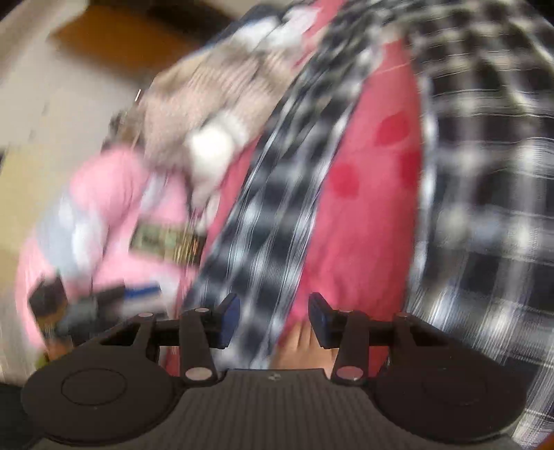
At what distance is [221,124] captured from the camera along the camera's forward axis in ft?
1.433

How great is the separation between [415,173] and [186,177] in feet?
1.711

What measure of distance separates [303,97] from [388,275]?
1.012 feet

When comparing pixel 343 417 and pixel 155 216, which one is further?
pixel 155 216

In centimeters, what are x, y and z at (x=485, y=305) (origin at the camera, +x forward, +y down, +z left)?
(13.3, 4.8, -14.7)

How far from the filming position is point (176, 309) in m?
0.515

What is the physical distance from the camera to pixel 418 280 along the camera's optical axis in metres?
0.184

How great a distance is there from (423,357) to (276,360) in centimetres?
25.0

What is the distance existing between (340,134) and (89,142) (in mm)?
2435

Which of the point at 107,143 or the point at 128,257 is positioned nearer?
the point at 128,257

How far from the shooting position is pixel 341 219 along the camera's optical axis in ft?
0.906

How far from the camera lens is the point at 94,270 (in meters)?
0.452

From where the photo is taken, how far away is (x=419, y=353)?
0.064 m

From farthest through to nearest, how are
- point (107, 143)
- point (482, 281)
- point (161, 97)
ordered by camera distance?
1. point (107, 143)
2. point (161, 97)
3. point (482, 281)

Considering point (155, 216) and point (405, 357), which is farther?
point (155, 216)

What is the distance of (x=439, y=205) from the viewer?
0.601 feet

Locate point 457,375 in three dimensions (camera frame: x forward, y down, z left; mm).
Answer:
(51, 38, -50)

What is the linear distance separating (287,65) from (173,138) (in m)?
0.268

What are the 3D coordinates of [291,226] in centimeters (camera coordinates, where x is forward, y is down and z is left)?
(32.5, -1.4, -1.9)

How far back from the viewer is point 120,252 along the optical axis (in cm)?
49.4

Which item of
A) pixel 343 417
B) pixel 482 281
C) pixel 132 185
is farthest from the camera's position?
pixel 132 185

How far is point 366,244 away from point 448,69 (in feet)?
0.737

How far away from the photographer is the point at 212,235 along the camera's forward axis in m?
0.509
